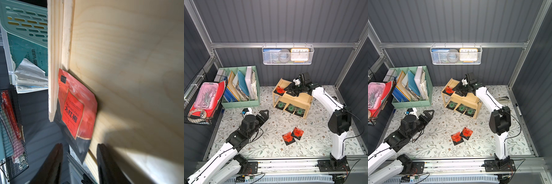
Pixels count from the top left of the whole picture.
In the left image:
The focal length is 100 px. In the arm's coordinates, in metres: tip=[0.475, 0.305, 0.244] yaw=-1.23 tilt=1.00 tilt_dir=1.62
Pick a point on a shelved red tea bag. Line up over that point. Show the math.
Shelved red tea bag: pixel (76, 110)
Going straight down, the gripper lands at: (95, 141)
Offset right in the picture: about -0.028 m
Offset up in the picture: about 0.024 m
Picture right, in the arm's axes = (cos(yaw), sin(yaw)) = (cos(-1.23), sin(-1.23)) = (0.334, -0.942)
Picture up, in the arm's axes = (-sin(yaw), cos(yaw)) = (0.942, 0.334)
Move = offset right * picture right + offset up * picture up = -0.028 * (0.334, -0.942) + 0.024 * (0.942, 0.334) = (0.013, 0.034) m
New position = tip + move = (0.475, 0.305) + (0.013, 0.034) = (0.488, 0.339) m
Length of the move = sqrt(0.013^2 + 0.034^2) = 0.036 m
Lined up before moving (within 0.02 m)? 0.036 >= 0.02, so no
